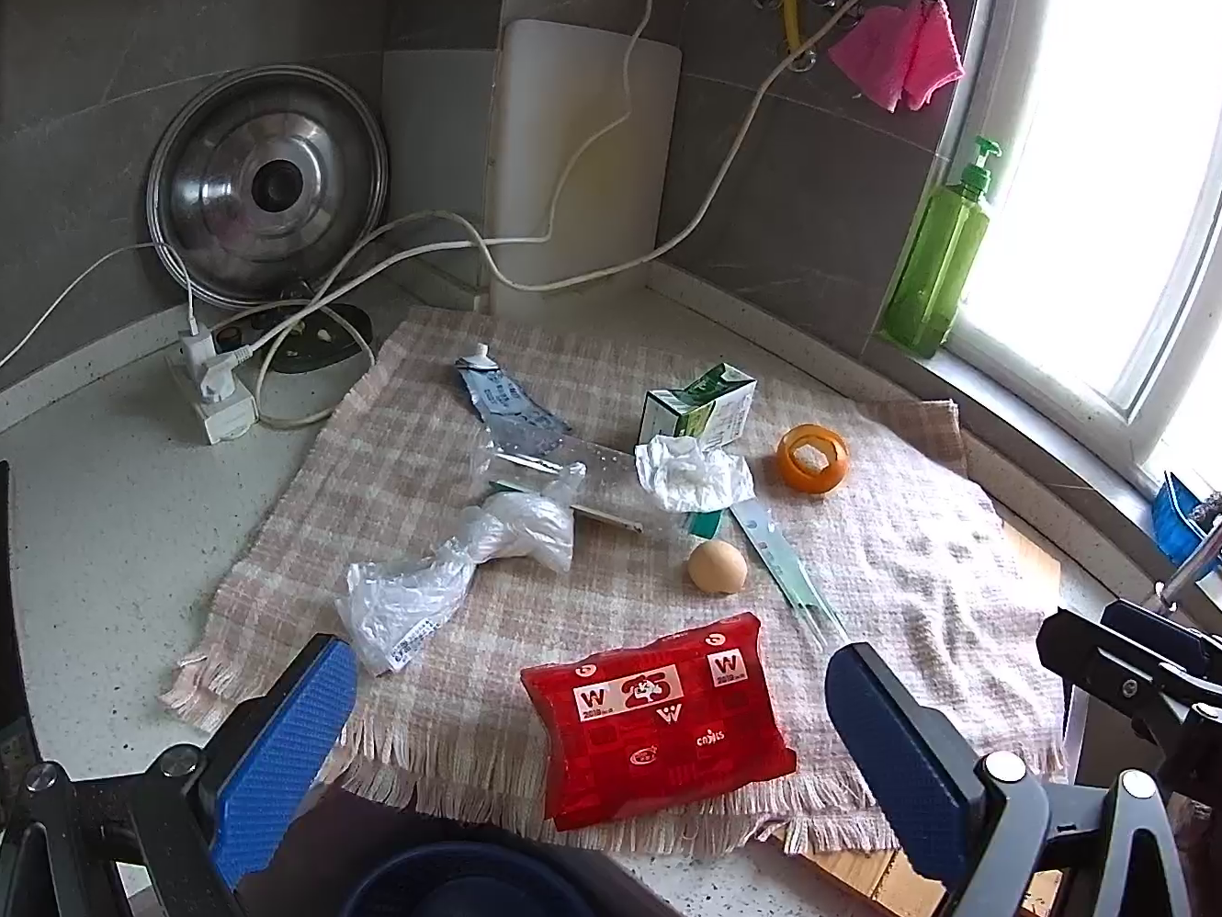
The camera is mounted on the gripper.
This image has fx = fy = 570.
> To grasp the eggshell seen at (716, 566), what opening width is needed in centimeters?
Approximately 4.6 cm.
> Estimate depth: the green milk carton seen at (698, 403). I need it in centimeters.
Approximately 45.7 cm.
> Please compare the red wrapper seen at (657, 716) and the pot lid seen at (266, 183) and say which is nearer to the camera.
The red wrapper.
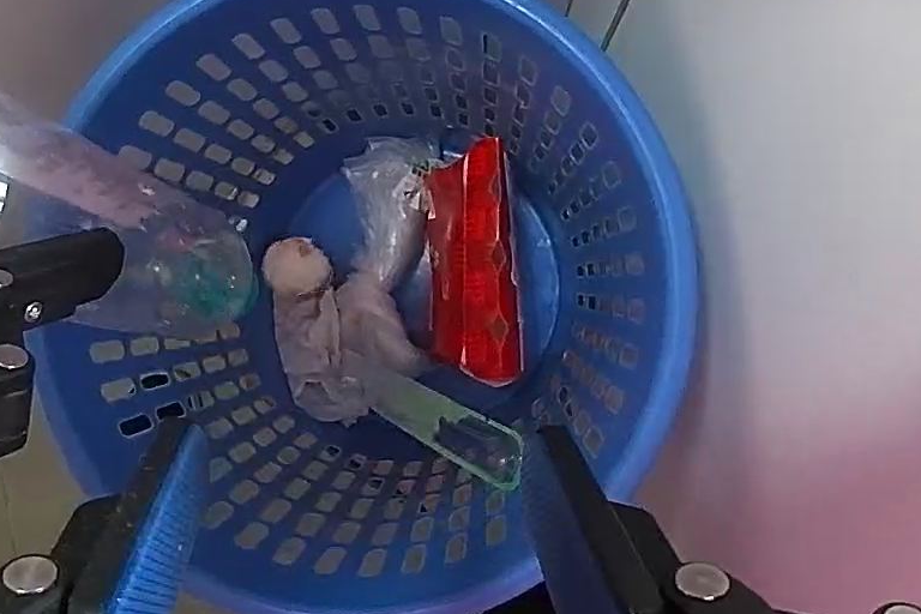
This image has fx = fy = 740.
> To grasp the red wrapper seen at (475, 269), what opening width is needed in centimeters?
Approximately 5.1 cm.
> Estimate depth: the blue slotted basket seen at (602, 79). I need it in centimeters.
Approximately 22.9 cm.
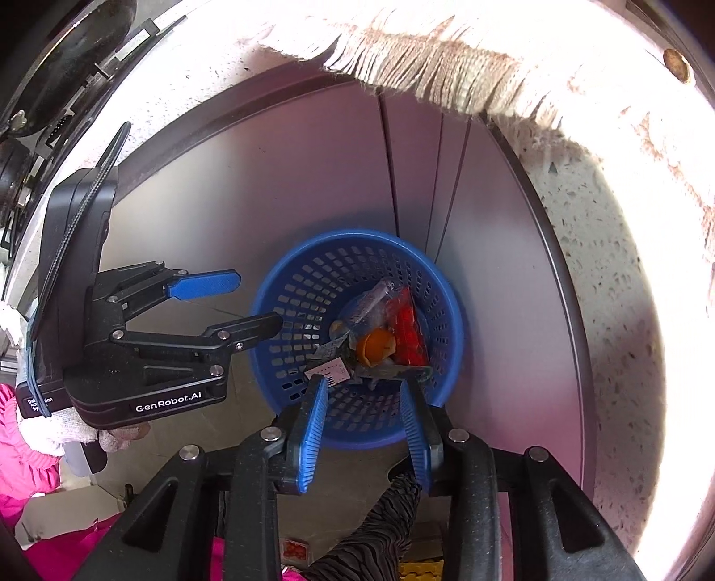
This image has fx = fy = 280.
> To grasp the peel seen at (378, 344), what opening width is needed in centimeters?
Approximately 5.1 cm.
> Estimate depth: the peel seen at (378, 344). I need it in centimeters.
Approximately 45.9 cm.
